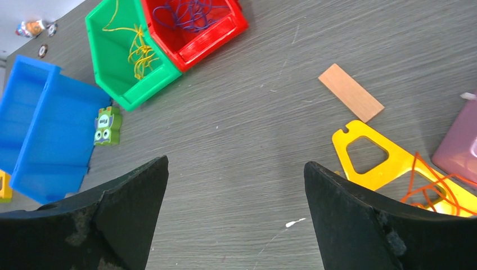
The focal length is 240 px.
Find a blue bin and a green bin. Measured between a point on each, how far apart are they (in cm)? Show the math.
Blue bin: at (50, 105), depth ≈ 38.8 cm
Green bin: at (130, 90), depth ≈ 38.8 cm
Gap across the image ≈ 13.2 cm
Depth gap = 38.8 − 38.8 = 0.0 cm
Distance = √(gap across the image² + depth gap²) = √(13.2² + 0.0²) = 13.2 cm
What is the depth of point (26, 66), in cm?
45.4
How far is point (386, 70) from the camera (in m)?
0.266
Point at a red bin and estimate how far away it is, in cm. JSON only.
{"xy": [188, 46], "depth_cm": 34.5}
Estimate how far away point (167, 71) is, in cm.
36.5
